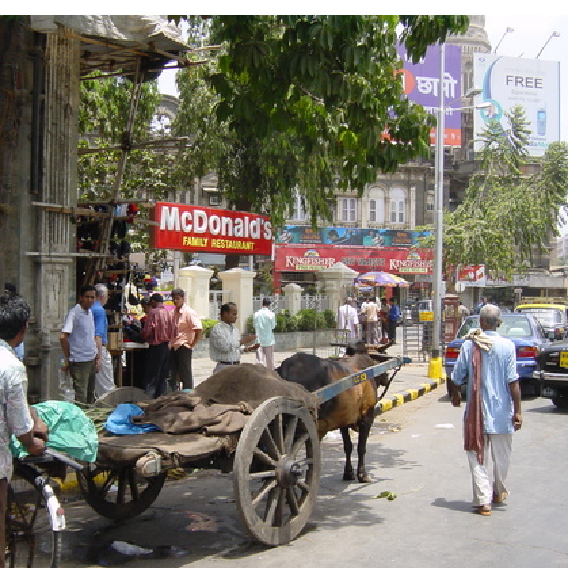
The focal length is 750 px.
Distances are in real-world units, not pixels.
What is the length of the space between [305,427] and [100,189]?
14442mm

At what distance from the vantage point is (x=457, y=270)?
97.3 ft

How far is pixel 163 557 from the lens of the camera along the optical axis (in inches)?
208

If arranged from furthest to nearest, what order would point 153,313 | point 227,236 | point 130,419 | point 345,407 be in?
point 227,236, point 153,313, point 345,407, point 130,419

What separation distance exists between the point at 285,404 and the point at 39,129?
420 cm

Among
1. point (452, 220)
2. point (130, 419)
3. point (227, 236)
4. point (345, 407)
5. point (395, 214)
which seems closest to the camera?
point (130, 419)

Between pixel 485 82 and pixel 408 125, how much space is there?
46.4 m

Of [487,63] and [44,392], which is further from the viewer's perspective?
[487,63]

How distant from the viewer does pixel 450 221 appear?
27.9 meters

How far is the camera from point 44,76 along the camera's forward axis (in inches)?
305

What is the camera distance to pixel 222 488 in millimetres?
7461

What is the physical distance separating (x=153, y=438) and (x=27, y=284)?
349cm

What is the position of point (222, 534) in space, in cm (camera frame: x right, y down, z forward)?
(-48, 197, 582)

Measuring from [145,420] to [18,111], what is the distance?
12.4ft

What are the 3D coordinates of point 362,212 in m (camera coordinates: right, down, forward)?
(4.84, -4.42, 46.66)

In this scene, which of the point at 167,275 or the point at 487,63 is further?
the point at 487,63

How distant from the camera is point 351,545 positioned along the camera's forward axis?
18.2ft

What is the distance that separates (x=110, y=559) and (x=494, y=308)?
3771 millimetres

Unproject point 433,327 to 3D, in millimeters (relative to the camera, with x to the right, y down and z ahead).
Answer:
(3910, 1142, 19741)

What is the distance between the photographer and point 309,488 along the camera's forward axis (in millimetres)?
5679

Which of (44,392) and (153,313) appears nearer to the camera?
(44,392)

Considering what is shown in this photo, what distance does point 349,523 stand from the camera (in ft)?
20.1

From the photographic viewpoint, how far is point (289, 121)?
806 cm
